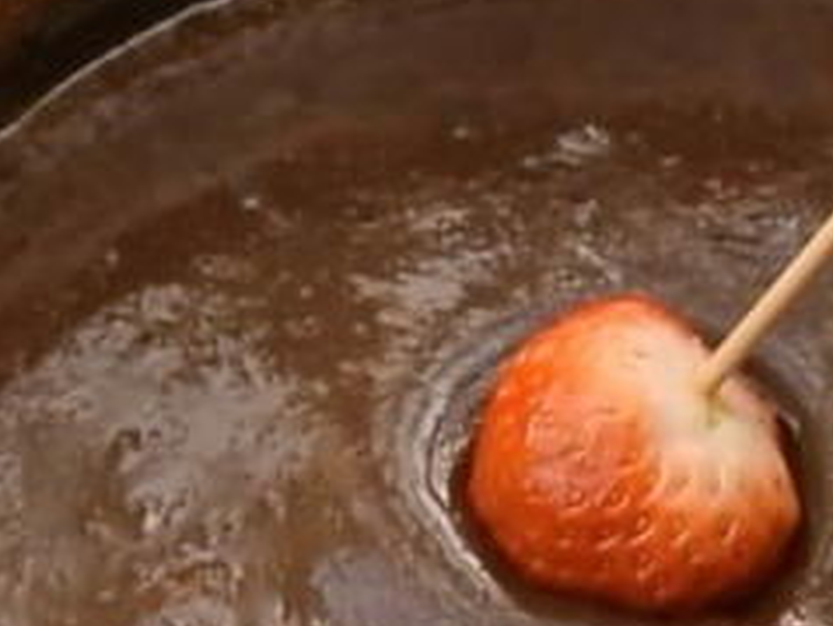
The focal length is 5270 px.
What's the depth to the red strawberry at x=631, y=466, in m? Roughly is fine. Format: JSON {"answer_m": 0.55}
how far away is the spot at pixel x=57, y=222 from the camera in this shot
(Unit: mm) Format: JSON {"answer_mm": 620}
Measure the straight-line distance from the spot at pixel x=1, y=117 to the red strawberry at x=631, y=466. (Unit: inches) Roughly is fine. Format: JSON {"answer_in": 5}
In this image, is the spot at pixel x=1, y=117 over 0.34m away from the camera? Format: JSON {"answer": true}
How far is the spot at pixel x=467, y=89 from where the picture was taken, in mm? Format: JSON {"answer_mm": 627}
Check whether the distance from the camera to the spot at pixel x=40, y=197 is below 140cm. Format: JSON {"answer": true}
